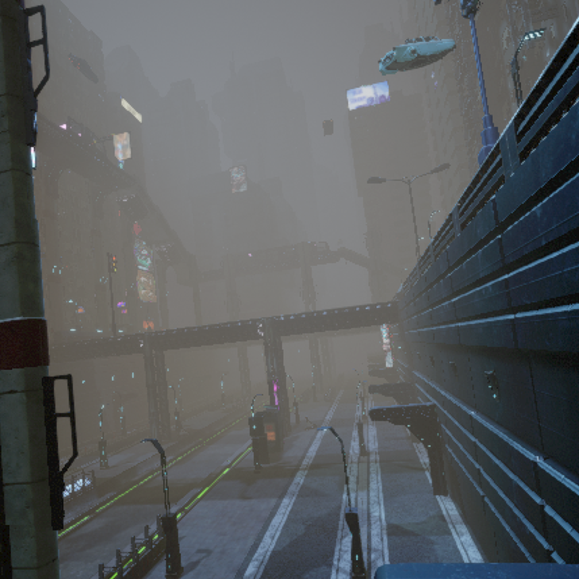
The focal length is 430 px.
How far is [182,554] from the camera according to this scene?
62.3ft

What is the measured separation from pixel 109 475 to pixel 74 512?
20.0 ft

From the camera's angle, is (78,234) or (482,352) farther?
(78,234)

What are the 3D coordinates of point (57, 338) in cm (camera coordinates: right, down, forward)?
(-2947, 630, 5282)

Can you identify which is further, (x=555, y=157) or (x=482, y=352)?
(x=482, y=352)

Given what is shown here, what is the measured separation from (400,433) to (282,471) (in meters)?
13.5

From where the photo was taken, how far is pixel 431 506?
21978 mm

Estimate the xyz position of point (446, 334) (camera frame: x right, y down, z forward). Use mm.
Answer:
(6466, 1934, 18294)

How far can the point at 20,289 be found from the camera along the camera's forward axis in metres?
9.56

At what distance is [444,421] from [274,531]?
10.0 meters

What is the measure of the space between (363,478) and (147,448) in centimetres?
2579

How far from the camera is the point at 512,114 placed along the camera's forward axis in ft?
155

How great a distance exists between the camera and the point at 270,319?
144 feet

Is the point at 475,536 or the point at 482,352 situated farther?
the point at 475,536

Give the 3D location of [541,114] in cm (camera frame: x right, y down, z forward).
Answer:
(464, -321, 849)

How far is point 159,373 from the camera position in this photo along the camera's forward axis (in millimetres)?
47155

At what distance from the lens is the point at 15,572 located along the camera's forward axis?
8847 millimetres

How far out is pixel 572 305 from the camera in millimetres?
7206

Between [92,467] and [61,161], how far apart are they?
42.0 meters

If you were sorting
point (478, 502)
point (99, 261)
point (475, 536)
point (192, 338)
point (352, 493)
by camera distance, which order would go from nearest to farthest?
point (478, 502)
point (475, 536)
point (352, 493)
point (192, 338)
point (99, 261)

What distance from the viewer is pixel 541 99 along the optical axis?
8.49 metres

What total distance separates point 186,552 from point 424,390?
1810 centimetres

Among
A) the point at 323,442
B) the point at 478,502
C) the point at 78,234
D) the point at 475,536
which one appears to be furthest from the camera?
the point at 78,234
